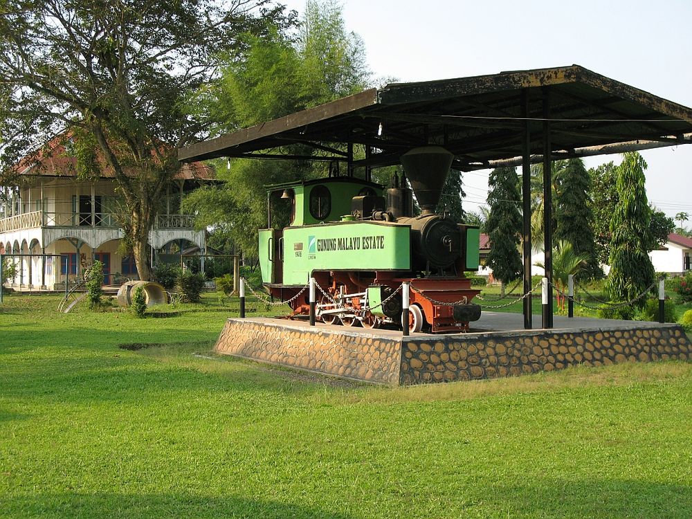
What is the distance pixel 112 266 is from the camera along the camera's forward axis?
42.9 m

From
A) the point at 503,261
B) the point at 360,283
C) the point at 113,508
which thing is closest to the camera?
the point at 113,508

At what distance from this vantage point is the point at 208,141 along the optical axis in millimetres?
15453

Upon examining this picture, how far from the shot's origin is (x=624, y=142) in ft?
52.7

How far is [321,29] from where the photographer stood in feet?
86.8

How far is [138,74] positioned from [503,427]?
2371 cm

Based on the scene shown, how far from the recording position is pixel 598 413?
858 cm

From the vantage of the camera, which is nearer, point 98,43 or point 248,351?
point 248,351

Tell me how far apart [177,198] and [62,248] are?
21.5 feet

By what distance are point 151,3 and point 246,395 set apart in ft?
68.2

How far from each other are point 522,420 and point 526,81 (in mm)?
5316

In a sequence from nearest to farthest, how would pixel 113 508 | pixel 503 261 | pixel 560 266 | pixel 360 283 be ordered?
pixel 113 508, pixel 360 283, pixel 560 266, pixel 503 261

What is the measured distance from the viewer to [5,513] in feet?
17.7

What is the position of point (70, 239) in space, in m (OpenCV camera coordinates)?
(-13.65, -0.98, 39.78)

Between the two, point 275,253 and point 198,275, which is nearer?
point 275,253

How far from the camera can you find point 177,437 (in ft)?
24.8

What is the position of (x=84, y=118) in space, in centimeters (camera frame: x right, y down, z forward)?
(-934, -503, 2866)

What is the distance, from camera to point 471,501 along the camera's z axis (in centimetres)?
560

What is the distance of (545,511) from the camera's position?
5379 millimetres

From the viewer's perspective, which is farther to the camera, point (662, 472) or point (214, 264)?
point (214, 264)

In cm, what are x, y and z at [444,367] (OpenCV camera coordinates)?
(133, 147, 1084)

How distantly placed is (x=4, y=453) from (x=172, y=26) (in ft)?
76.5

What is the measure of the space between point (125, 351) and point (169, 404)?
6.19 m
